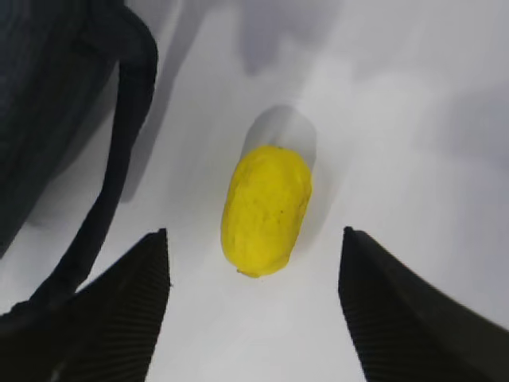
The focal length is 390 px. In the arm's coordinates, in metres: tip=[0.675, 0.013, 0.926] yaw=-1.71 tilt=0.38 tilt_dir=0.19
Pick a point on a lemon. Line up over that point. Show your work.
Lemon: at (269, 192)
Spot straight below the gripper: (267, 219)
Gap right in the image ≈ 0.000 m
Gap up in the image ≈ 0.012 m
Image right, in the arm's axes = (cos(yaw), sin(yaw)) = (cos(-1.71), sin(-1.71)) = (-0.139, -0.990)
Image up, in the arm's axes = (-sin(yaw), cos(yaw)) = (0.990, -0.139)
Move = gap right × image right + gap up × image up = 0.000 × (-0.139, -0.990) + 0.012 × (0.990, -0.139) = (0.012, -0.002) m
Target = tip + move = (0.675, 0.013) + (0.012, -0.002) = (0.687, 0.011) m
Distance to move = √(0.012² + (-0.002)²) = 0.012 m
Lined up to begin with (within 0.02 m)? 0.012 < 0.02, so yes
